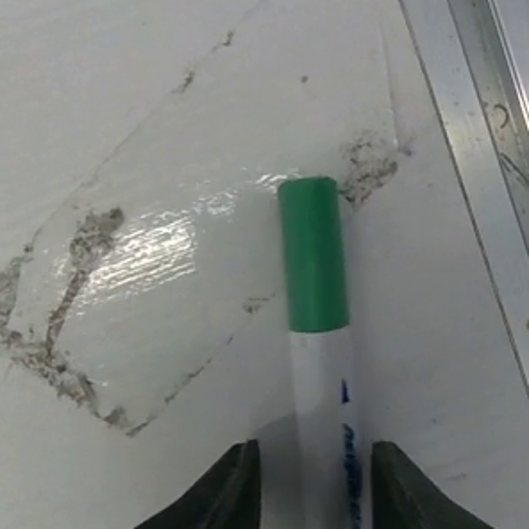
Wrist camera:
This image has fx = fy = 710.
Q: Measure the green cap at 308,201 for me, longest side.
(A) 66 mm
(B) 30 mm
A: (B) 30 mm
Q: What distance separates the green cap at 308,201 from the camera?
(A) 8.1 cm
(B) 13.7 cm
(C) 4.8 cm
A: (B) 13.7 cm
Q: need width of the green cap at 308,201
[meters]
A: 0.011 m
